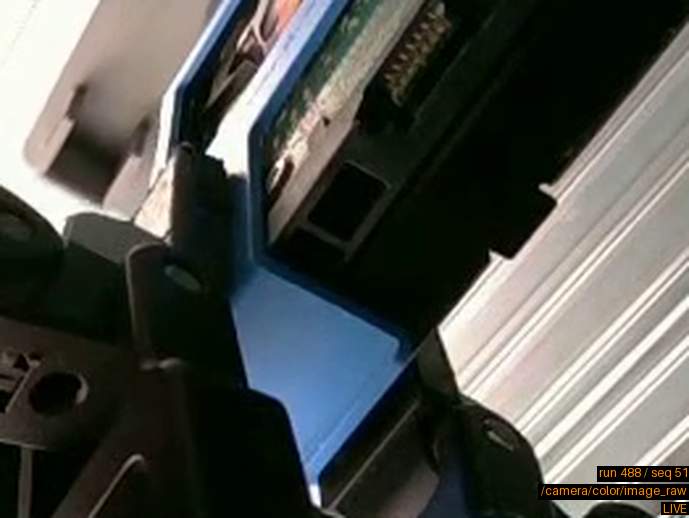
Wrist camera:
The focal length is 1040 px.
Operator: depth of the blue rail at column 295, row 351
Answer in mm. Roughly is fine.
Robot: approximately 133 mm
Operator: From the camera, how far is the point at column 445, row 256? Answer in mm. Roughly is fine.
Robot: approximately 132 mm
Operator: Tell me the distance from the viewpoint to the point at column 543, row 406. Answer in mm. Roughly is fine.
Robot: approximately 590 mm
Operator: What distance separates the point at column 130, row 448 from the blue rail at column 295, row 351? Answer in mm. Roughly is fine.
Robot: approximately 42 mm
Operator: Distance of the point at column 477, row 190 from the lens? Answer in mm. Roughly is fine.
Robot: approximately 128 mm
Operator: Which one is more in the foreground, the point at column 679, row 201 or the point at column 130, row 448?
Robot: the point at column 130, row 448
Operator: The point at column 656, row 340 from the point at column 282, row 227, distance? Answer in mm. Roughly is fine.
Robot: approximately 481 mm
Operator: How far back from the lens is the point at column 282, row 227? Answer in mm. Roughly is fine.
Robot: approximately 131 mm
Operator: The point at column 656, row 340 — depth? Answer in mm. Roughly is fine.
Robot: approximately 577 mm
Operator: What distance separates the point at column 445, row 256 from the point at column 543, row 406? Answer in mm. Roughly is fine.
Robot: approximately 476 mm
